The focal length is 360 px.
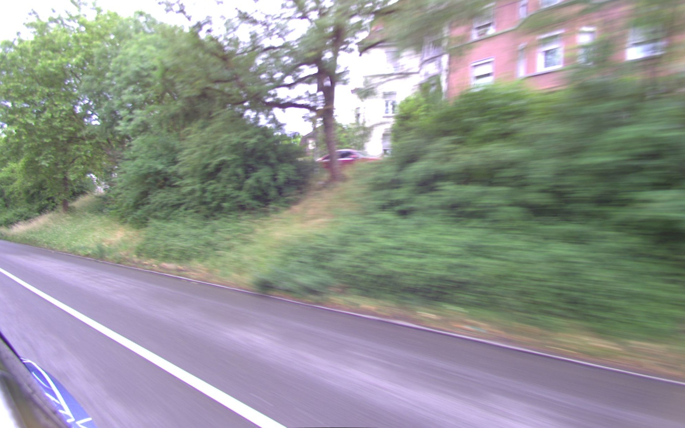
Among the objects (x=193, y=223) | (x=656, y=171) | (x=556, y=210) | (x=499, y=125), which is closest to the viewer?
(x=656, y=171)

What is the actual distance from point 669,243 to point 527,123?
3431 millimetres

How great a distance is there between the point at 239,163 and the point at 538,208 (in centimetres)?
917

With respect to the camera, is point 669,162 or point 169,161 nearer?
point 669,162

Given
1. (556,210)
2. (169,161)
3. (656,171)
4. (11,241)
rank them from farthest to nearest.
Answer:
(11,241)
(169,161)
(556,210)
(656,171)

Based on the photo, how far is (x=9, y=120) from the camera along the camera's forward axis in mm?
22933

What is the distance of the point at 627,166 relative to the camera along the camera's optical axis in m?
5.02

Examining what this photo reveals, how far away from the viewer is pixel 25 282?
8902 mm

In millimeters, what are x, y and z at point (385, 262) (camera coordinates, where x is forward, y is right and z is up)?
(6341, 852, -866)

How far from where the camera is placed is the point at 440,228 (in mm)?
6088

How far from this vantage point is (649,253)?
4.77 m

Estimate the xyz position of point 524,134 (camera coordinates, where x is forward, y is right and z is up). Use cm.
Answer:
(723, 380, 154)

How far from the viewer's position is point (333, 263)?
25.3 feet

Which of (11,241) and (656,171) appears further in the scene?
(11,241)

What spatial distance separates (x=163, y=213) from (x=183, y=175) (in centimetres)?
205

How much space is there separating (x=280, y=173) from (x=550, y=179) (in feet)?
27.6

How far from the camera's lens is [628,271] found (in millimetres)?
4512

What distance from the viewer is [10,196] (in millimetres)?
45719

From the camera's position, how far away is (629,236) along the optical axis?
15.8ft

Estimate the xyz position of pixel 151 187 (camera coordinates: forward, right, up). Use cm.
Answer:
(1580, -827, 110)

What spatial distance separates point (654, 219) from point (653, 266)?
28.1 inches

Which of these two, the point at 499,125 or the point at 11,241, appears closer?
the point at 499,125

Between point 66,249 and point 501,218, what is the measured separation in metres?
21.1
